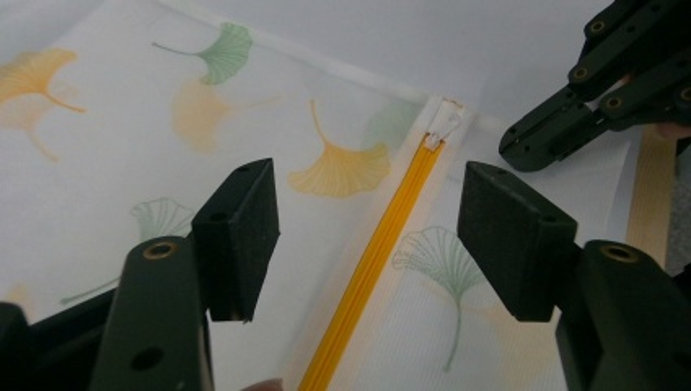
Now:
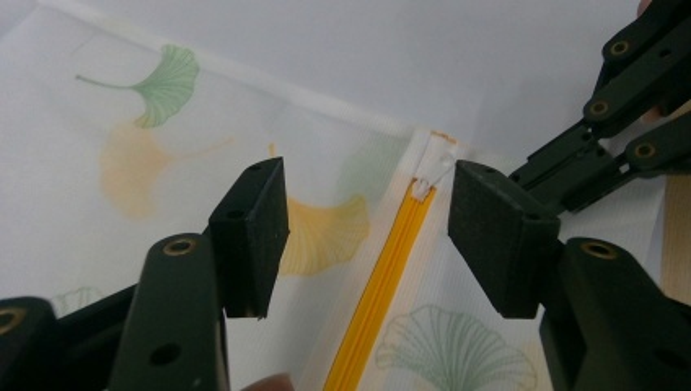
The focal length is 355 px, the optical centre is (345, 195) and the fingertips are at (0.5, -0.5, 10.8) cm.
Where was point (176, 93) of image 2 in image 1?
[233, 60]
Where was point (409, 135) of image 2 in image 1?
[424, 101]
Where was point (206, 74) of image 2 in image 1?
[257, 46]
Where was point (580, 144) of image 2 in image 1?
[565, 100]
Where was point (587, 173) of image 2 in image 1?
[570, 122]
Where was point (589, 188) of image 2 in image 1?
[572, 135]
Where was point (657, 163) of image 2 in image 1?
[624, 113]
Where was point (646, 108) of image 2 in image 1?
[620, 75]
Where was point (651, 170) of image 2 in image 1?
[619, 119]
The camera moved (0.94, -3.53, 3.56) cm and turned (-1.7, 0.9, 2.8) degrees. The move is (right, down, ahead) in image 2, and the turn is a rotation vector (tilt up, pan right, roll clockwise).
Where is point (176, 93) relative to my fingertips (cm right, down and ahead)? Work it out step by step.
In image 1: (233, 60)
Lens distortion: small
Without the rotation = (233, 60) rotated by (1.7, -0.9, -2.8) degrees = (219, 53)
Parallax in x = 219 - 176 = 43 px
Pixels from centre = 219 - 345 = -126 px
Depth = (focal length · move right - pixels from centre · move ahead) / parallax = (355 · 0.94 - (-126) · 3.56) / 43 = (333.7 - (-448.56)) / 43 = 782.26 / 43 = 18.2 cm
Right of the camera = (x - centre x) · depth / focal length = (176 - 345) · 18.2 / 355 = -8.7 cm
Down from the camera = (y - centre y) · depth / focal length = (93 - 195) · 18.2 / 355 = -5.2 cm
Offset = (right, down, depth) - fingertips = (-8.7, -5.2, 18.2) - (0.5, -0.5, 10.8) = (-9.2, -4.7, 7.4) cm
Would the fingertips close on that exact spot? no
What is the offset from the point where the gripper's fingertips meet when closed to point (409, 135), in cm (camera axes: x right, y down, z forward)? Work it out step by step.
In image 1: (424, 101)
Lens distortion: small
Without the rotation = (424, 101) rotated by (1.7, -0.9, -2.8) degrees = (414, 86)
Parallax in y = 86 - 135 = -49 px
Pixels from centre = 86 - 195 = -109 px
Depth = (focal length · move down - pixels from centre · move ahead) / parallax = (355 · (-3.53) - (-109) · 3.56) / (-49) = (-1253.15 - (-388.04)) / (-49) = -865.11 / (-49) = 17.7 cm
Right of the camera = (x - centre x) · depth / focal length = (409 - 345) · 17.7 / 355 = 3.2 cm
Down from the camera = (y - centre y) · depth / focal length = (135 - 195) · 17.7 / 355 = -3.0 cm
Offset = (right, down, depth) - fingertips = (3.2, -3.0, 17.7) - (0.5, -0.5, 10.8) = (2.7, -2.5, 6.9) cm
Would the fingertips close on that exact spot? no
